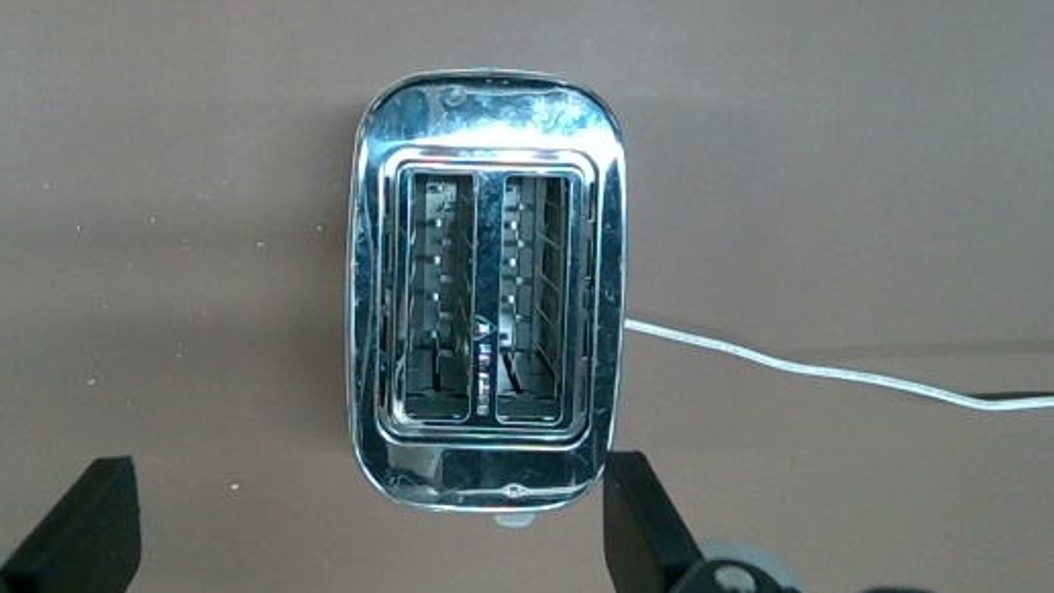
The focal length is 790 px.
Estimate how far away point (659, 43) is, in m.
0.61
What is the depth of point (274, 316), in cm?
61.9
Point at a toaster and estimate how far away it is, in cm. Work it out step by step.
Position in the image: (490, 280)
Edge pixels: (486, 72), (486, 512)
Size in the image = 512 - 72 = 440 px
Actual size ≈ 24.6 cm
Depth = focal length × actual size / size in the image = 790 × 24.6 / 440 = 44.2 cm
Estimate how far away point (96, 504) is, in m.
0.13
